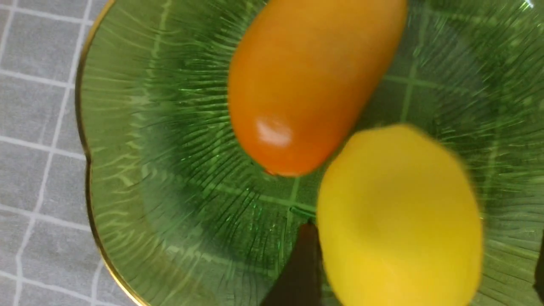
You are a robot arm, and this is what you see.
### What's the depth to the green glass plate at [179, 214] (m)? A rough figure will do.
0.21 metres

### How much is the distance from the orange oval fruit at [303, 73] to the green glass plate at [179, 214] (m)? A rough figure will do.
0.11 metres

